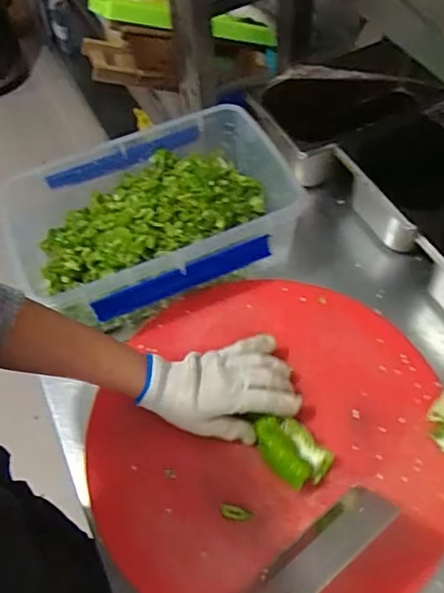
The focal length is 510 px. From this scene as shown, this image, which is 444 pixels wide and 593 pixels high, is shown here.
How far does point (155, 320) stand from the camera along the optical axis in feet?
2.15

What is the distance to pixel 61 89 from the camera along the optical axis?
203.7 cm

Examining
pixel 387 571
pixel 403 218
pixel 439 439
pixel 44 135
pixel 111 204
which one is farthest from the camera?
pixel 44 135

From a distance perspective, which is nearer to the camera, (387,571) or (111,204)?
(387,571)

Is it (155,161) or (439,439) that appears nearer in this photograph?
(439,439)

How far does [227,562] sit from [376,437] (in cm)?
20.7

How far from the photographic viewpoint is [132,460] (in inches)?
21.98

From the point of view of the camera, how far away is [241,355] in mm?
568

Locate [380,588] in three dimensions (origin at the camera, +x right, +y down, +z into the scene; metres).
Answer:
(0.153, 0.281, 0.483)

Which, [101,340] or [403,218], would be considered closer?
[101,340]

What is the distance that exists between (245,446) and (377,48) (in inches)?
23.89

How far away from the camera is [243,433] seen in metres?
0.56

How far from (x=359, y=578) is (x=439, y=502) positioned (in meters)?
0.11

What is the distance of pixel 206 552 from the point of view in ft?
1.65

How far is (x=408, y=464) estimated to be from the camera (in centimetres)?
53.9

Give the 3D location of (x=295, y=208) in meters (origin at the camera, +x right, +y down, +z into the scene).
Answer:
(0.089, -0.106, 0.630)

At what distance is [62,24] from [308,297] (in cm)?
154.7

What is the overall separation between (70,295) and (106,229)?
0.14 meters

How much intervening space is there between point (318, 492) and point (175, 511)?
0.496 ft

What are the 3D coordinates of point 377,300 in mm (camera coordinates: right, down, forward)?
(202, 6, 672)

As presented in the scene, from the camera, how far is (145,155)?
2.401 ft

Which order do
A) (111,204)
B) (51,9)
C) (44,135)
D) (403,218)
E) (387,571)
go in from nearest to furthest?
(387,571)
(403,218)
(111,204)
(51,9)
(44,135)

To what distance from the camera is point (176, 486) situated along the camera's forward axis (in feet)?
1.77
